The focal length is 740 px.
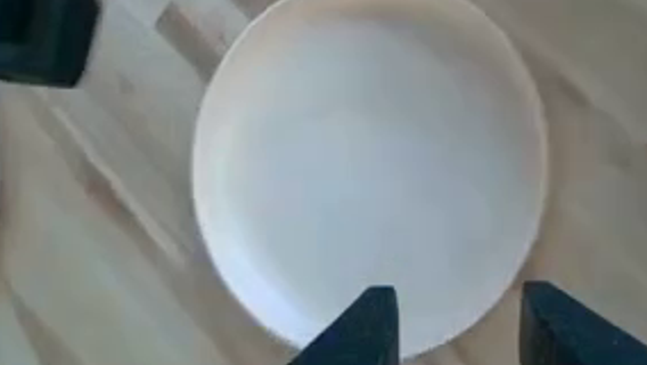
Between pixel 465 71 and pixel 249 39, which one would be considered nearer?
pixel 465 71

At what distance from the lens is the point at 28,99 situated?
0.486 meters

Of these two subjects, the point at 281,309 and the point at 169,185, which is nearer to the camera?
the point at 281,309

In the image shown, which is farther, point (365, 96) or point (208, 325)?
point (208, 325)

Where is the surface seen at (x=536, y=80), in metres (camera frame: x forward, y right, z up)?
(0.336, 0.100, 0.047)

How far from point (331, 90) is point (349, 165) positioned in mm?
40

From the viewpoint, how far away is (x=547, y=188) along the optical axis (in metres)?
0.332

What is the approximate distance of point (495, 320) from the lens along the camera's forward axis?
1.126 feet

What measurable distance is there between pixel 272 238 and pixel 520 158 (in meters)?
0.140

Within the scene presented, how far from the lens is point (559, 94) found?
1.085ft

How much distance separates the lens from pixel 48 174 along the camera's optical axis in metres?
0.476

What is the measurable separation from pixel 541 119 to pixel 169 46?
21.9 cm

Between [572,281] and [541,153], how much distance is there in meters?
0.060

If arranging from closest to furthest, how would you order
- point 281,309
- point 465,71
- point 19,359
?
point 465,71, point 281,309, point 19,359

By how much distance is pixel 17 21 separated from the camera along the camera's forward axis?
238mm

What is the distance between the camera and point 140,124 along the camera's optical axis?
443mm

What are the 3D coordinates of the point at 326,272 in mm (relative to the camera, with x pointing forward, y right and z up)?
(384, 3, -47)

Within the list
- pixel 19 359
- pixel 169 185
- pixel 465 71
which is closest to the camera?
pixel 465 71

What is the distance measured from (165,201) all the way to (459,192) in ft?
0.576

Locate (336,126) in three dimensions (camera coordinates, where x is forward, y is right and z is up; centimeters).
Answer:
(38.3, 0.8, 2.9)

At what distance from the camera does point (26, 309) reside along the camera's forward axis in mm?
483

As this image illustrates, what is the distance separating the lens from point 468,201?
0.349 m

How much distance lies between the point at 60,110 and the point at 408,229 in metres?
0.241
